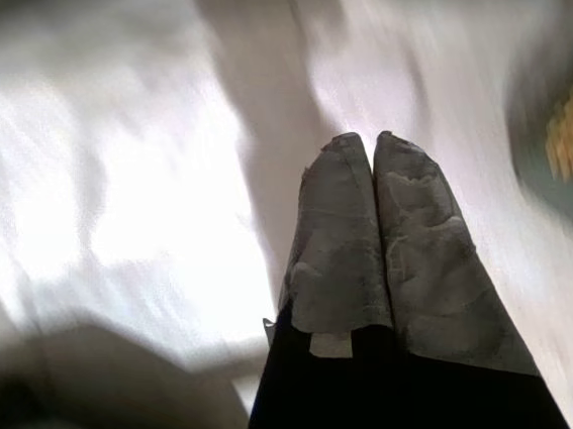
- lens-to-surface at (244,88) distance (cm): 69.1
- lens-to-surface at (519,163) distance (cm): 68.8
- lens-to-surface at (215,20) distance (cm): 68.1
- lens-to-surface at (460,110) distance (cm): 69.9
- lens-to-surface at (241,70) distance (cm): 68.8
- lens-to-surface at (565,255) distance (cm): 72.4
- the surface at (1,74) depth (cm): 67.8
- range the surface at (244,88) to the surface at (460,110) (cm): 23.5
